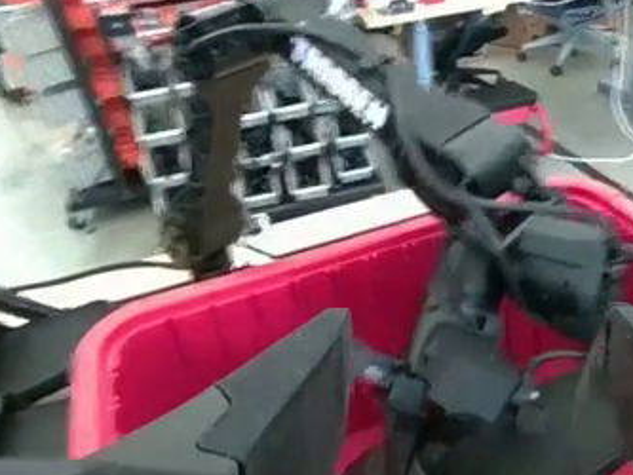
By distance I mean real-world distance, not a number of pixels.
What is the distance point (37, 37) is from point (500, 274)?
2.833 metres

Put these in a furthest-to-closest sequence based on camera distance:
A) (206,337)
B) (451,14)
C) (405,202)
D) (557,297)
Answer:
(451,14) → (405,202) → (206,337) → (557,297)

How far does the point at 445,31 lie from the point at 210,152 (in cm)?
270.9

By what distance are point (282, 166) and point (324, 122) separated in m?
0.266

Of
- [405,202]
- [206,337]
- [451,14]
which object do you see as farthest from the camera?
[451,14]

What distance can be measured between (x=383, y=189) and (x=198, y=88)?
7.465 feet

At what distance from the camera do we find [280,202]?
2801 mm

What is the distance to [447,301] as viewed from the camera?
1.354 feet

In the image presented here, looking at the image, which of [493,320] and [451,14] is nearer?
[493,320]

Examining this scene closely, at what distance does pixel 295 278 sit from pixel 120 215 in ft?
9.265

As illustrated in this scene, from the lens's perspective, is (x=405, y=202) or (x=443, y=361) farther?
(x=405, y=202)

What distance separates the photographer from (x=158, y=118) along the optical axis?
2.622 m

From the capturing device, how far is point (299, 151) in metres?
2.709

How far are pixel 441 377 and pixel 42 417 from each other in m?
0.451

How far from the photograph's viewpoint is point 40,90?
114.20 inches

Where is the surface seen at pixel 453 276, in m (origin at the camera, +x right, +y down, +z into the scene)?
(0.096, 0.027, 0.417)

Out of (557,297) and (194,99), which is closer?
(557,297)

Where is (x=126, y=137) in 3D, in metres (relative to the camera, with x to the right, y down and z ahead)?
(-0.854, -0.461, 2.988)

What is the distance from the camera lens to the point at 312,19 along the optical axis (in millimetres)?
453

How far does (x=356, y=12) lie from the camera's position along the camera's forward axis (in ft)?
8.008

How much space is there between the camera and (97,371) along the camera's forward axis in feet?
1.443

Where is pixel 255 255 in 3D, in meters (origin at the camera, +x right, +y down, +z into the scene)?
(-0.077, 0.024, 0.848)

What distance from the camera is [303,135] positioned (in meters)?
2.719
